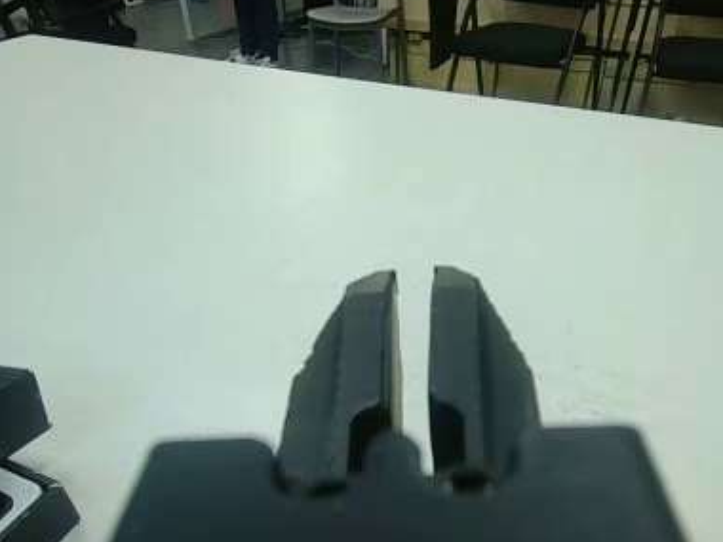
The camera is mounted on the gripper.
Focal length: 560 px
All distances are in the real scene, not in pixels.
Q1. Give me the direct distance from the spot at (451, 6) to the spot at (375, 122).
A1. 1.980 metres

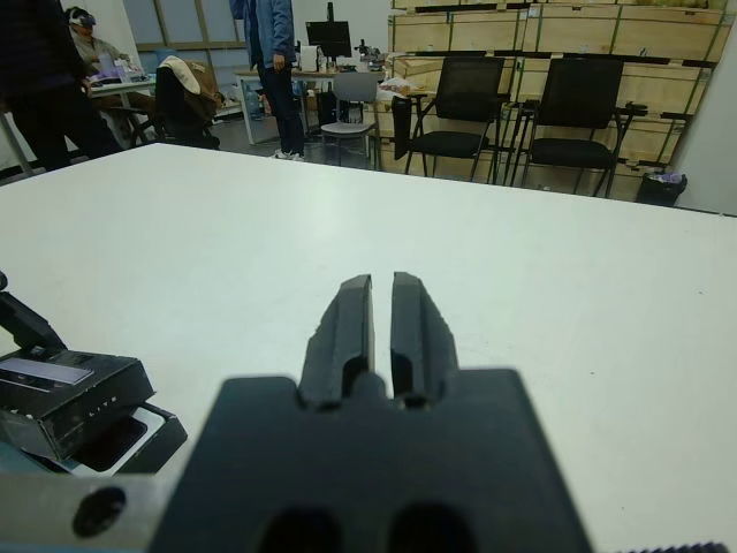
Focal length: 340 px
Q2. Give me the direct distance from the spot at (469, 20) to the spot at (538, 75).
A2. 0.576 metres

